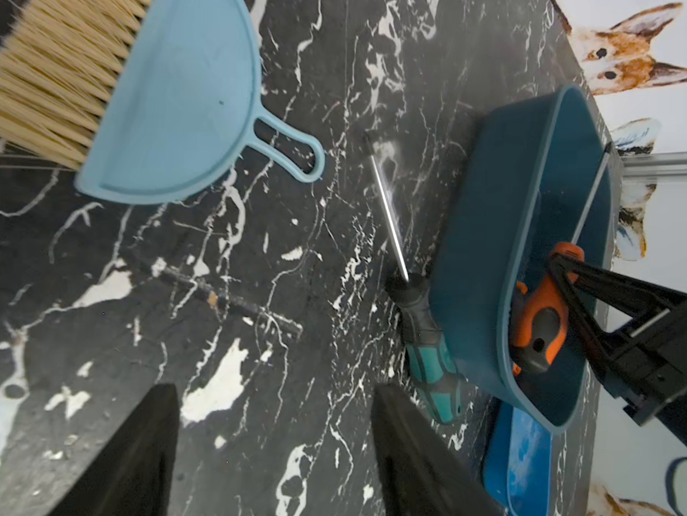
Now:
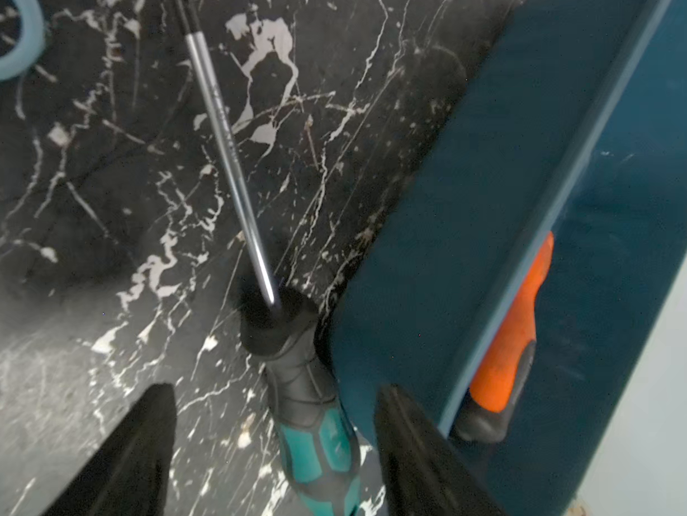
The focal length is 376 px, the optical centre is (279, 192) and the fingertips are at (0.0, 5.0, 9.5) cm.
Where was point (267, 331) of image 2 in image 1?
[405, 291]
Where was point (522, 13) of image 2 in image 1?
[488, 120]
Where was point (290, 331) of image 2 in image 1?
[419, 289]
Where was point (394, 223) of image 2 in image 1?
[446, 238]
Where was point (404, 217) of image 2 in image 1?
[451, 235]
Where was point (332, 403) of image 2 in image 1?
[443, 333]
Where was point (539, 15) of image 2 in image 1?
[496, 124]
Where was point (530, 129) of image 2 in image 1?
[509, 179]
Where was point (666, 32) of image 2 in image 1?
[559, 131]
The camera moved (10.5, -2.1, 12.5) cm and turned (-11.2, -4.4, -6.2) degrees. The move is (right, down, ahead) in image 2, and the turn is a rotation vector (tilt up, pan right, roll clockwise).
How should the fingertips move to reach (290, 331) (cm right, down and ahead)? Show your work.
In image 1: (419, 289)
Lens distortion: small
With the camera's turn undone = (419, 289) rotated by (11.2, 4.4, 6.2) degrees = (440, 231)
Disparity in x = 440 − 290 = 150 px
Pixels from centre = 440 − 279 = 161 px
Depth = (focal length × move right − pixels from centre × move ahead) ÷ disparity = (376 × 10.5 − 161 × 12.5) ÷ 150 = (3948 − 2012.5) ÷ 150 = 1935.5 ÷ 150 = 12.9 cm
Right of the camera ≈ 0.4 cm
Down from the camera ≈ 4.5 cm
From the fingertips = (right, down, depth) − fingertips = (0.4, 4.5, 12.9) − (0.0, 5.0, 9.5) = (0.4, -0.5, 3.4) cm
Between the fingers? no
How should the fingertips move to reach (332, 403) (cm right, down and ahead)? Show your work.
In image 1: (443, 333)
Lens distortion: small
With the camera's turn undone = (443, 333) rotated by (11.2, 4.4, 6.2) degrees = (456, 275)
Disparity in y = 275 − 403 = -128 px
Pixels from centre = 275 − 192 = 83 px
Depth = (focal length × move down − pixels from centre × move ahead) ÷ disparity = (376 × (-2.1) − 83 × 12.5) ÷ (-128) = (-789.6 − 1037.5) ÷ (-128) = -1827.1 ÷ (-128) = 14.3 cm
Right of the camera ≈ 2.1 cm
Down from the camera ≈ 7.5 cm
From the fingertips = (right, down, depth) − fingertips = (2.1, 7.5, 14.3) − (0.0, 5.0, 9.5) = (2.1, 2.5, 4.8) cm
Between the fingers? no
